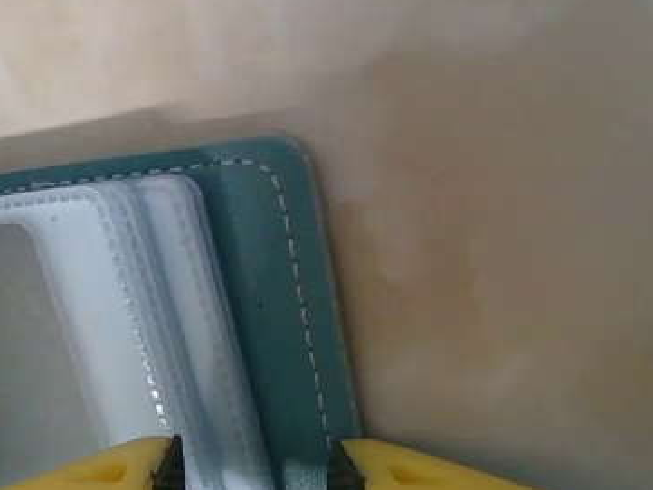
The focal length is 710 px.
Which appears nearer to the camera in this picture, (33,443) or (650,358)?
(650,358)

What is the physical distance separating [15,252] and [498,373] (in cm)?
7.2

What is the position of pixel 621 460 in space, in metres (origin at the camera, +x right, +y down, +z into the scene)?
(0.033, 0.024, 0.085)

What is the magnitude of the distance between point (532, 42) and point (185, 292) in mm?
53

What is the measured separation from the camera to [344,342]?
0.303 feet

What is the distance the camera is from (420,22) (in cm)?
7.6

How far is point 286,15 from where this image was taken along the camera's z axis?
0.267ft

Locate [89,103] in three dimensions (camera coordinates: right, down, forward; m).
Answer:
(-0.033, -0.020, 0.096)

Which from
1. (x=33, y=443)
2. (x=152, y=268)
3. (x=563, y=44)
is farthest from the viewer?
(x=33, y=443)

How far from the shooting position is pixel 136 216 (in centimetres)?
9.3

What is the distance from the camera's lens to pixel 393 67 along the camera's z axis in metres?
0.079

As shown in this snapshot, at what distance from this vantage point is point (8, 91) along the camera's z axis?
3.99 inches

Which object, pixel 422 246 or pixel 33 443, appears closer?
pixel 422 246

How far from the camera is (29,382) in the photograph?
0.114 meters

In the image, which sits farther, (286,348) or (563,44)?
(286,348)

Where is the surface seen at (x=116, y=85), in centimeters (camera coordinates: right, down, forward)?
(-2.9, -2.2, 9.4)

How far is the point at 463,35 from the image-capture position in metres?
0.075

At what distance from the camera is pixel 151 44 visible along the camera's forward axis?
8.9 cm

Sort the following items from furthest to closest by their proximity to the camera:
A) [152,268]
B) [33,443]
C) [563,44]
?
[33,443] > [152,268] > [563,44]

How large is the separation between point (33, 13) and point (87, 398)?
58mm

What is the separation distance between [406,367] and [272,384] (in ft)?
0.062

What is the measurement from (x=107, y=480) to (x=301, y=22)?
5.6 centimetres
